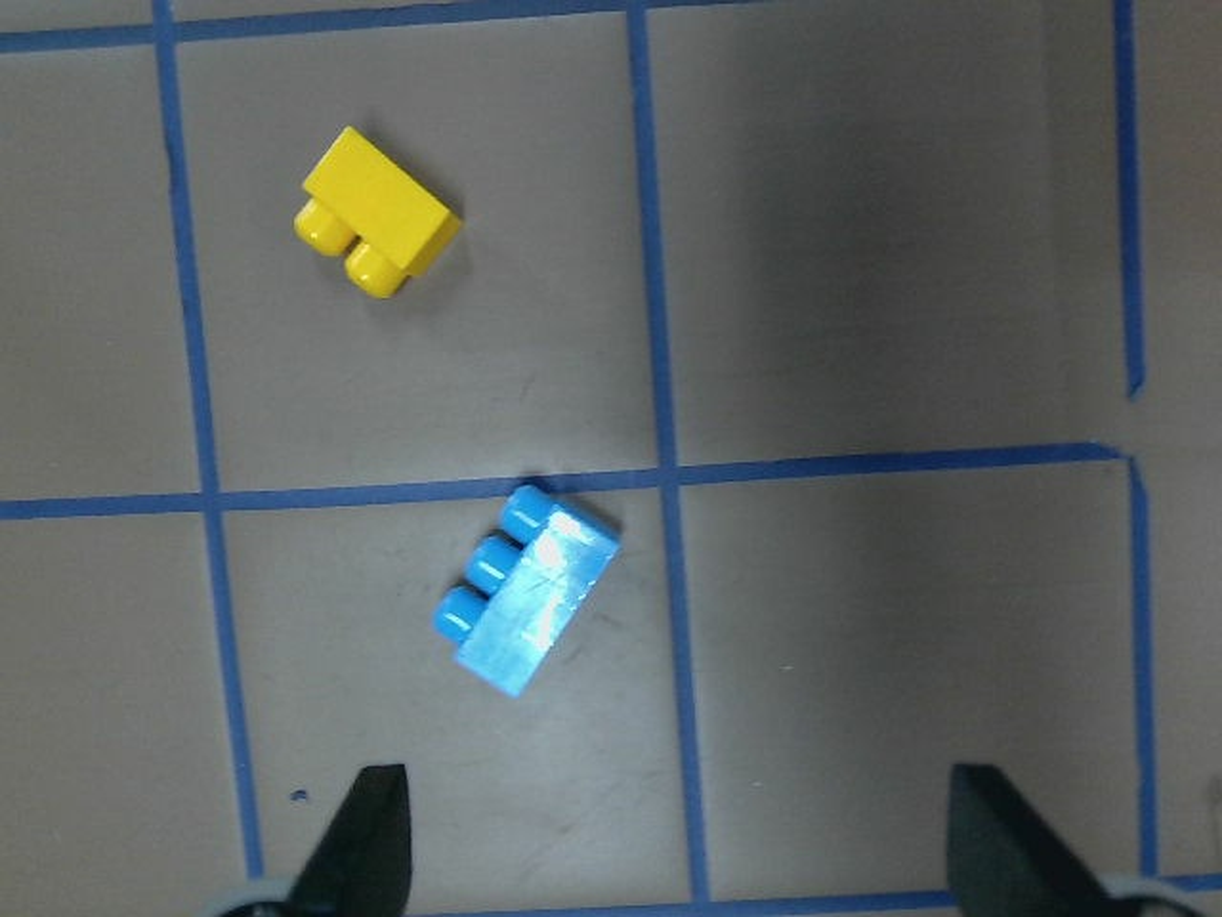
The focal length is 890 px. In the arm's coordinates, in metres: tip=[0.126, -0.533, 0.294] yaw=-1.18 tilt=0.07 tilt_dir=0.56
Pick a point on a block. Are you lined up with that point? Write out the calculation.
Block: pixel (531, 577)
Spot straight below the gripper: (651, 546)
Offset right in the image ≈ -0.059 m
Offset up in the image ≈ -0.010 m
Image right, in the arm's axes = (cos(yaw), sin(yaw)) = (cos(-1.18), sin(-1.18)) = (0.381, -0.925)
Image up, in the arm's axes = (-sin(yaw), cos(yaw)) = (0.925, 0.381)
Move = offset right × image right + offset up × image up = -0.059 × (0.381, -0.925) + (-0.010) × (0.925, 0.381) = (-0.032, 0.051) m
Goal = tip + move = (0.126, -0.533) + (-0.032, 0.051) = (0.094, -0.482) m
Length of the move = √((-0.032)² + 0.051²) = 0.060 m
Lined up (within 0.02 m)? 0.060 ≥ 0.02, so no
